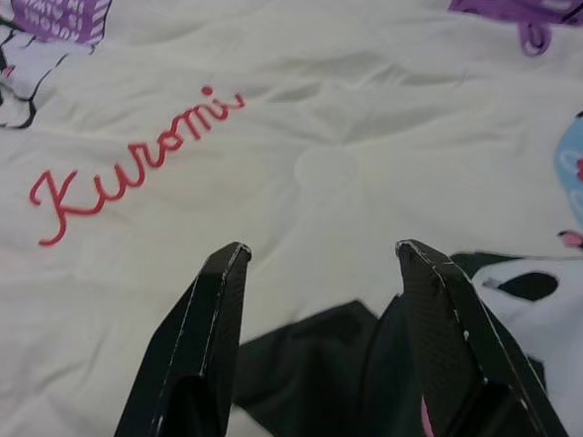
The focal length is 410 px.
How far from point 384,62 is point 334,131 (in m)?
0.07

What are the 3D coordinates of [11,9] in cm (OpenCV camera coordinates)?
(-25.4, -19.0, 36.9)

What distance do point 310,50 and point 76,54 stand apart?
0.576 feet

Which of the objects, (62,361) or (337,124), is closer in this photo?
(62,361)

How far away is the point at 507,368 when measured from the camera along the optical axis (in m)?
0.07

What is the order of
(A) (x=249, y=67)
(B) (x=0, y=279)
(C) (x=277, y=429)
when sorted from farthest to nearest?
(A) (x=249, y=67)
(B) (x=0, y=279)
(C) (x=277, y=429)

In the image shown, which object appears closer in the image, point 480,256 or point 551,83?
point 480,256

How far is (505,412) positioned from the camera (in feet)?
0.22

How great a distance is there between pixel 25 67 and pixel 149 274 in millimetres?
217

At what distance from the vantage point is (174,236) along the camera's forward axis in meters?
0.20

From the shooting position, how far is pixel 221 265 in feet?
0.30

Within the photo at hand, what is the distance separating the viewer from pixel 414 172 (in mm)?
211

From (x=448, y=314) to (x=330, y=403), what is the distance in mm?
91

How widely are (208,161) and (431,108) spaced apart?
13.4cm

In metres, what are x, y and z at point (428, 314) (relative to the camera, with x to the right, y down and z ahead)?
(0.030, 0.021, 0.090)

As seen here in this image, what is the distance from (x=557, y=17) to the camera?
0.27m

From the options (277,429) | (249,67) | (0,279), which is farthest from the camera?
(249,67)

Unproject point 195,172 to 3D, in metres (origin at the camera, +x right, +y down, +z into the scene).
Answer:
(-0.055, -0.026, 0.233)

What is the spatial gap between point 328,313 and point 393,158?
0.322 ft

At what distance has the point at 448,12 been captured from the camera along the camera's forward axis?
28.7 centimetres

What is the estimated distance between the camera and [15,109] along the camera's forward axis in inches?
11.17

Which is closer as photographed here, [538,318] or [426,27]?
[538,318]

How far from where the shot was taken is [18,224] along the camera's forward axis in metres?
0.23
